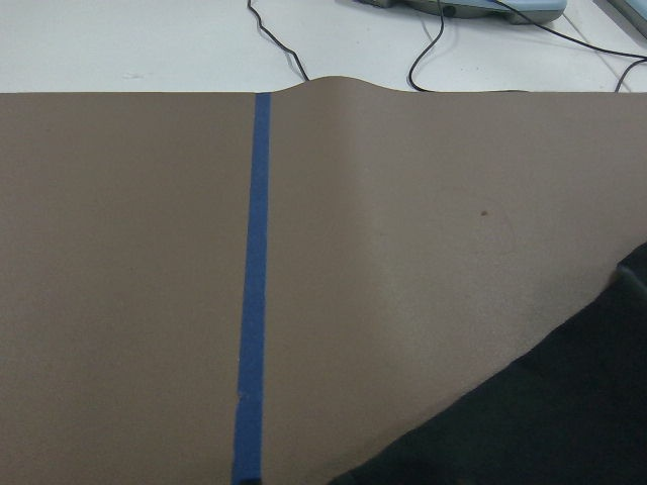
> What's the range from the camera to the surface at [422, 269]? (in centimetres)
about 22.7 centimetres
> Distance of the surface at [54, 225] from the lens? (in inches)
about 9.3 inches
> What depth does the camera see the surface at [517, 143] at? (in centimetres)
about 29.3 centimetres
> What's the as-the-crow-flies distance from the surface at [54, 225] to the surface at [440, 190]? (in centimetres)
about 20.4 centimetres
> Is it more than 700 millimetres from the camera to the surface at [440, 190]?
no
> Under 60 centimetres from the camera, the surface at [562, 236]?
yes
